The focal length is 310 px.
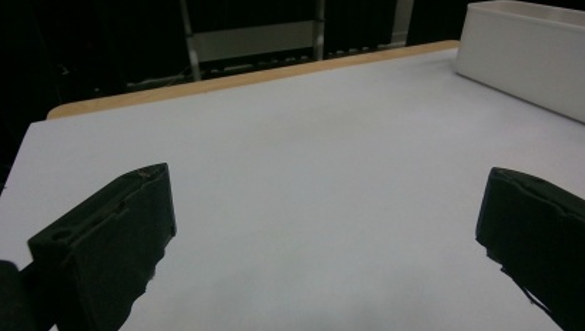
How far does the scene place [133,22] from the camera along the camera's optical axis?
6.014 ft

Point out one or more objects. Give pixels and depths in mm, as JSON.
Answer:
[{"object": "white bin", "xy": [527, 62], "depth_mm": 374}]

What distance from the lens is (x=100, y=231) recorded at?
61mm

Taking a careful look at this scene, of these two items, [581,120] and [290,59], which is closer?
[581,120]

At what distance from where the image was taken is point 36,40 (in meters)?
1.08

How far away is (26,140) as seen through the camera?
32.2 centimetres

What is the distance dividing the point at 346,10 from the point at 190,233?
255.3cm

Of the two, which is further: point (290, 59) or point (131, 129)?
point (290, 59)

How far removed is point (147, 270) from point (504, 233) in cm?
9.2

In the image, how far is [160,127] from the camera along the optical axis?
342 mm

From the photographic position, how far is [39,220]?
0.23 metres

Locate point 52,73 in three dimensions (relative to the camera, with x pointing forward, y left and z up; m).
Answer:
(1.155, 0.893, 0.342)

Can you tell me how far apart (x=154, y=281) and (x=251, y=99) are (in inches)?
10.49

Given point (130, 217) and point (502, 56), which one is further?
point (502, 56)

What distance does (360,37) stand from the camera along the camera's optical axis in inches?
101.86

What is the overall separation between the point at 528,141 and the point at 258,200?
28.6 cm

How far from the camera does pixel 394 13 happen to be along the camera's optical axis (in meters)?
2.59

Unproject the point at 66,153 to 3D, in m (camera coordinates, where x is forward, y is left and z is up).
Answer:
(0.300, 0.219, 0.012)
